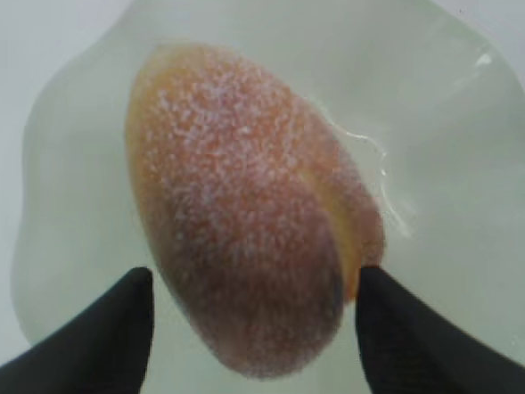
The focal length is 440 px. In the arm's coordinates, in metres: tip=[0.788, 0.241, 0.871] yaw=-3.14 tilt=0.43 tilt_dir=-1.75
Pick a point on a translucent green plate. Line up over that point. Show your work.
Translucent green plate: pixel (443, 117)
Going straight down, the gripper lands at: (255, 297)
Offset right in the picture ≈ 0.090 m
Offset up in the picture ≈ 0.066 m
Picture right, in the arm's axes = (cos(yaw), sin(yaw)) = (cos(-3.14), sin(-3.14)) = (-1.000, -0.002)
Picture up, in the arm's axes = (-sin(yaw), cos(yaw)) = (0.002, -1.000)
Move = offset right × picture right + offset up × picture up = 0.090 × (-1.000, -0.002) + 0.066 × (0.002, -1.000) = (-0.090, -0.066) m
Goal = tip + move = (0.788, 0.241) + (-0.090, -0.066) = (0.698, 0.175) m
Length of the move = √((-0.090)² + (-0.066)²) = 0.112 m
Lined up already (within 0.02 m)? 0.112 ≥ 0.02, so no
